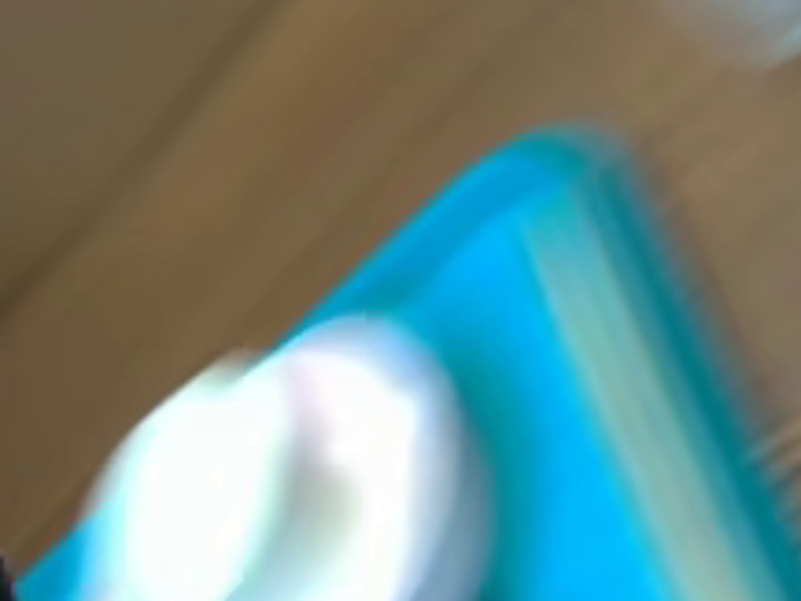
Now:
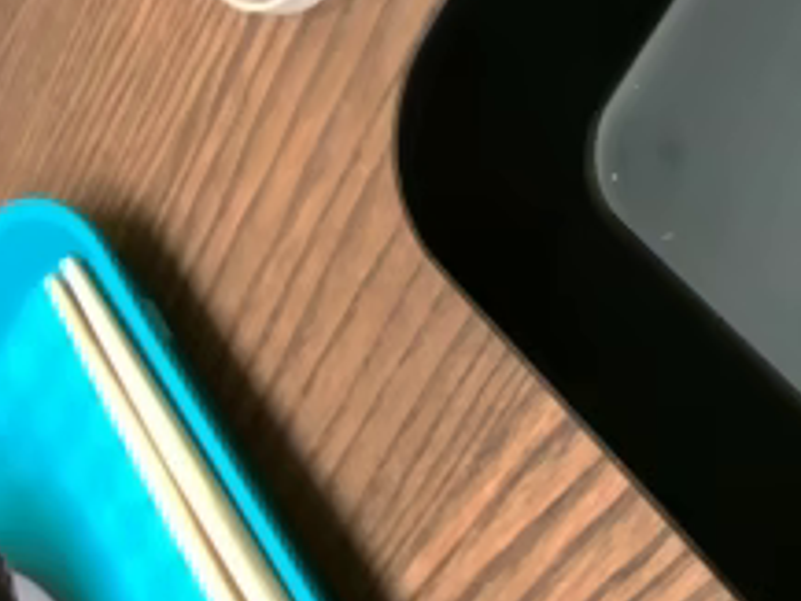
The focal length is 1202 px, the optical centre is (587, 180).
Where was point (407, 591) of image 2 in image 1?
[793, 430]
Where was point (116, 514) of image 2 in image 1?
[559, 352]
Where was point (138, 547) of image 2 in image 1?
[572, 377]
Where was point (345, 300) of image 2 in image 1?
[797, 232]
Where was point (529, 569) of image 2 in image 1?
out of view
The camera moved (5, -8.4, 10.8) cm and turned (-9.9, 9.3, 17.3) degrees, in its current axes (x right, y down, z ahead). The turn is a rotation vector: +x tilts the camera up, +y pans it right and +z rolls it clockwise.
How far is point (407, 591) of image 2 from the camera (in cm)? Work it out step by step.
Match in image 1: (793, 430)
Lens distortion: small
Without the rotation = (793, 430) rotated by (9.9, -9.3, -17.3) degrees = (628, 178)
Disparity in y = 178 - 591 = -413 px
Pixels from centre = 178 - 180 = -2 px
Depth = (focal length * move down - pixels from centre * move ahead) / disparity = (1202 * (-8.4) - (-2) * 10.8) / (-413) = (-10096.8 - (-21.6)) / (-413) = -10075.2 / (-413) = 24.4 cm
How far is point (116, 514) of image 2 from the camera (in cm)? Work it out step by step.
Match in image 1: (559, 352)
Lens distortion: small
Without the rotation = (559, 352) rotated by (9.9, -9.3, -17.3) degrees = (387, 177)
Disparity in y = 177 - 514 = -337 px
Pixels from centre = 177 - 180 = -3 px
Depth = (focal length * move down - pixels from centre * move ahead) / disparity = (1202 * (-8.4) - (-3) * 10.8) / (-337) = (-10096.8 - (-32.4)) / (-337) = -10064.4 / (-337) = 29.9 cm
